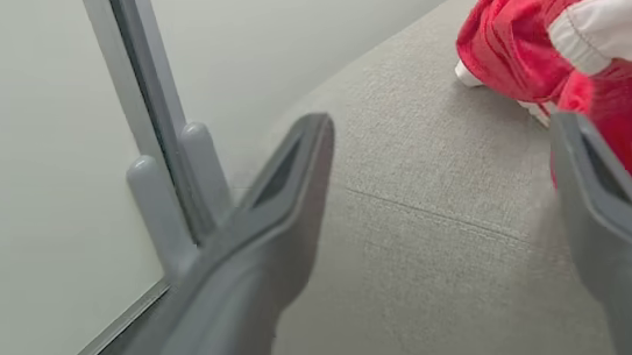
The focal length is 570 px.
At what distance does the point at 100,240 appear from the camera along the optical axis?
71.8cm

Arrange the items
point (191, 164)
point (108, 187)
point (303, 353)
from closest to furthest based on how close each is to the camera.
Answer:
point (303, 353) < point (108, 187) < point (191, 164)

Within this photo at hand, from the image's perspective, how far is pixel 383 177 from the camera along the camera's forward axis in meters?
0.419

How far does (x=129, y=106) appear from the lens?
2.303 feet

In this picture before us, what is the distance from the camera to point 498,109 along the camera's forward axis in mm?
420

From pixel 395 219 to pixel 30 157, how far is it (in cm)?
40.2

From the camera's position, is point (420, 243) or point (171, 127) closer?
point (420, 243)

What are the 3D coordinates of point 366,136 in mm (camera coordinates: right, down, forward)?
(39, -32, 454)

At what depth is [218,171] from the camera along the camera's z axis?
2.690 ft

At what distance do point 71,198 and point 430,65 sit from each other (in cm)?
40.5

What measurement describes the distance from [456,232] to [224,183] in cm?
51.1

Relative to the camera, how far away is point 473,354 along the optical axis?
14.90 inches

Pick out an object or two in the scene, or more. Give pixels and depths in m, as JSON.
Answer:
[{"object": "grey metal partition post", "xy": [167, 185], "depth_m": 0.778}]

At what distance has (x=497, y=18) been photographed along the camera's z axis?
0.350 m

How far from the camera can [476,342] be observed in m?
0.372

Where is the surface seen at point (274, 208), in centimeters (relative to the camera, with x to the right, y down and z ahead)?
(-0.6, 0.4, 8.9)

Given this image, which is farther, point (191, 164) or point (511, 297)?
point (191, 164)

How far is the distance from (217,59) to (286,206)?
2.362 ft
